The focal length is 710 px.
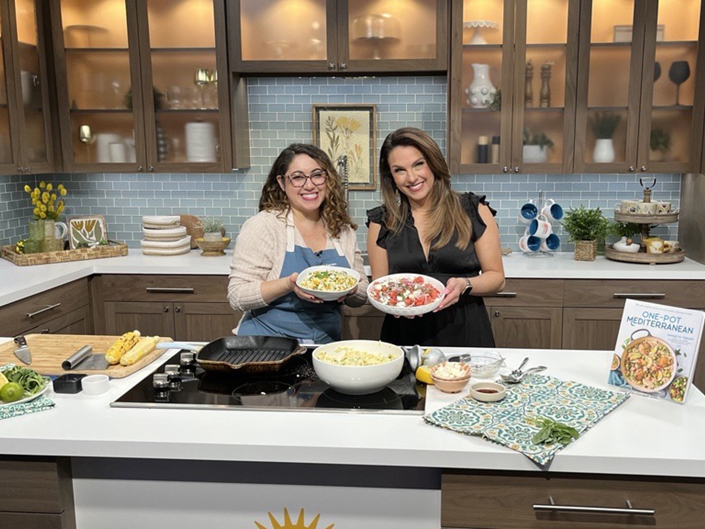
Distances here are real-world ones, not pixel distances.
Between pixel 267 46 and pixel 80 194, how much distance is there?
171 cm

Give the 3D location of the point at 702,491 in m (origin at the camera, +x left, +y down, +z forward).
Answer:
(-0.79, 0.51, 1.57)

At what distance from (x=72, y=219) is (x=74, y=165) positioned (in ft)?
1.11

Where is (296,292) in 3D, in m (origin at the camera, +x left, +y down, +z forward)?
(0.20, 0.10, 2.56)

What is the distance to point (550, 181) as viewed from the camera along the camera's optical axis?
4574 mm

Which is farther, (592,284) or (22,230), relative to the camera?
(22,230)

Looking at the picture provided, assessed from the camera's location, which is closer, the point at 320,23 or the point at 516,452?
the point at 516,452

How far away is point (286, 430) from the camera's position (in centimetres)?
174

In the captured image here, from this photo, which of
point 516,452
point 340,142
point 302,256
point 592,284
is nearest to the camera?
point 516,452

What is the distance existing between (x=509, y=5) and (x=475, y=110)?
2.05 ft

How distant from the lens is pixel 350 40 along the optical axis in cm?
422

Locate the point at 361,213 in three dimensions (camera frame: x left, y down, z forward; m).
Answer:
(-0.06, -0.34, 4.74)

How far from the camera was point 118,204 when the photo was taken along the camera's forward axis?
4.94 meters

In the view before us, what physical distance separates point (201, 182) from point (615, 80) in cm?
272

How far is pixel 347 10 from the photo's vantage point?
4173mm

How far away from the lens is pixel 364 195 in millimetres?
4730

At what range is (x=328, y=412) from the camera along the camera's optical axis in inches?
72.7

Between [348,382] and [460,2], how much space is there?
291cm

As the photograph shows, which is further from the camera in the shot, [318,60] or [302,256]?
[318,60]

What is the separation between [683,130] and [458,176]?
1.39 m

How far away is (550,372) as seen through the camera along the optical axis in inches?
84.9

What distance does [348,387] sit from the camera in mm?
1916

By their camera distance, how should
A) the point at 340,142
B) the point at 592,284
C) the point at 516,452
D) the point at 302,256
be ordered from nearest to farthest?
the point at 516,452 < the point at 302,256 < the point at 592,284 < the point at 340,142
